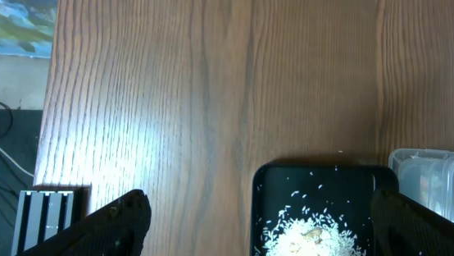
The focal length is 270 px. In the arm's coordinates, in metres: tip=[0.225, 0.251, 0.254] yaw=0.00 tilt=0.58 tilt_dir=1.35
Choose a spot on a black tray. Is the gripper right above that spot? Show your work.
Black tray: at (348, 182)
Going straight down, the gripper lands at: (229, 155)
Error right in the picture ≈ 0.165 m
Error up in the picture ≈ -0.037 m
Picture right, in the arm's axes = (cos(yaw), sin(yaw)) = (cos(0.00), sin(0.00)) = (1.000, 0.000)
Picture up, in the arm's axes = (-sin(yaw), cos(yaw)) = (0.000, 1.000)
Move = error right × picture right + error up × picture up = 0.165 × (1.000, 0.000) + (-0.037) × (0.000, 1.000) = (0.165, -0.037) m
Target = tip + move = (0.225, 0.251) + (0.165, -0.037) = (0.390, 0.214) m
Length of the move = √(0.165² + (-0.037)²) = 0.169 m
Lined up (within 0.02 m)? 0.169 ≥ 0.02, so no
